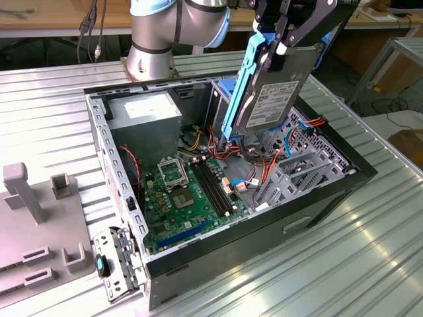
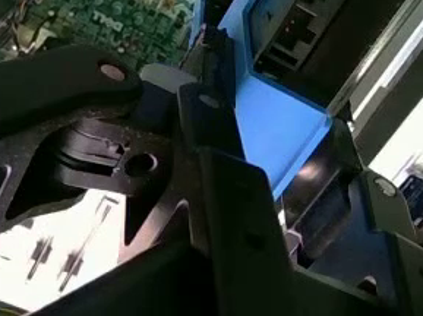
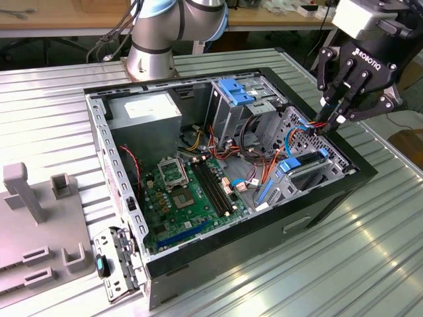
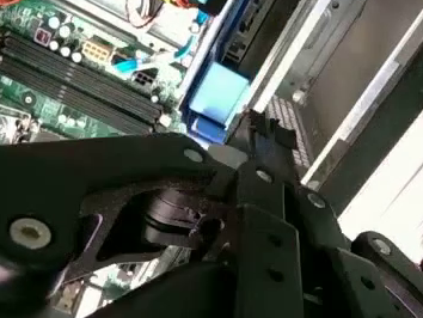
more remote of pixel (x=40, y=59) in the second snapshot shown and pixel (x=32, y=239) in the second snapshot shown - Pixel (x=32, y=239) in the second snapshot shown.
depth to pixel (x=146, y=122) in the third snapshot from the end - 11 centimetres.
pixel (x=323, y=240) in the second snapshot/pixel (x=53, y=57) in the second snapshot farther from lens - Pixel (x=323, y=240) in the second snapshot.
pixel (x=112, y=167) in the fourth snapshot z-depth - 9 centimetres.
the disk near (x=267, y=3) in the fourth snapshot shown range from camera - 22 centimetres.
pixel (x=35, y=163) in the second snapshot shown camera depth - 10 centimetres.
